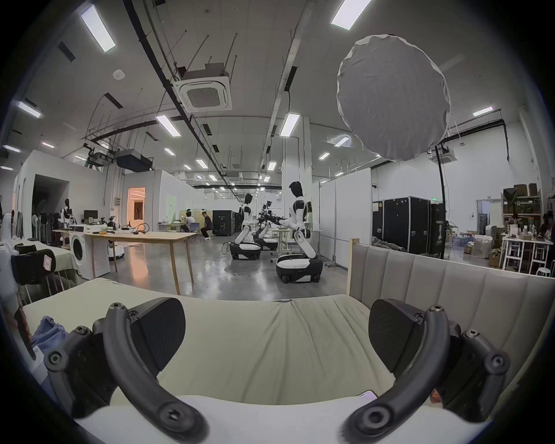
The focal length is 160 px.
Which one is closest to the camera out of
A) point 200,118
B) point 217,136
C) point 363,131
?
point 363,131

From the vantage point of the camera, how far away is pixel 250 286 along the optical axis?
89.12 inches

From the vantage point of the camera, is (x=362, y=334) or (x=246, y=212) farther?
(x=246, y=212)

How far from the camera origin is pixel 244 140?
24.413 feet

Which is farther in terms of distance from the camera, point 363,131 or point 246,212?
point 246,212

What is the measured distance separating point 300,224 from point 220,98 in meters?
2.808

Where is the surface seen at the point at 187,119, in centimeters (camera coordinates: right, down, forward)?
(-242.9, -277.6, 343.7)

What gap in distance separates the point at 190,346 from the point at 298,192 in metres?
2.369

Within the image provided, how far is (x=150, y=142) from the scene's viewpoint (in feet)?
19.590

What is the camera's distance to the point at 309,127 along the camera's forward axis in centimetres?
589.3

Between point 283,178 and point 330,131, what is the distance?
3.369 meters

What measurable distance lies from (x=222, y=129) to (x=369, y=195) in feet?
22.769

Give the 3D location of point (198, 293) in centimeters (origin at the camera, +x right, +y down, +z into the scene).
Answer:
(-105.4, 94.5, 189.2)

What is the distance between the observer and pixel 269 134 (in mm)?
5616

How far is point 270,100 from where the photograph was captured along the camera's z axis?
4.728 meters

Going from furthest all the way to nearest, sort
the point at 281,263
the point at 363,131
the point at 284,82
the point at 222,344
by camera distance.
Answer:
the point at 284,82, the point at 281,263, the point at 363,131, the point at 222,344

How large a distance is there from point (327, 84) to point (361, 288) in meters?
5.541

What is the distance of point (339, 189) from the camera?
3.068 metres

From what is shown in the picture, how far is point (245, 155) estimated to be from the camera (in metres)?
8.333

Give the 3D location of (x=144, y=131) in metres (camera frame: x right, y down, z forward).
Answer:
(-6.227, -4.265, 5.231)

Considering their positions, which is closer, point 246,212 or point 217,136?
point 246,212

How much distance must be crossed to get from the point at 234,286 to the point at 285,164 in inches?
194.17

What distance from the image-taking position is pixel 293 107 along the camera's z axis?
5.172 meters
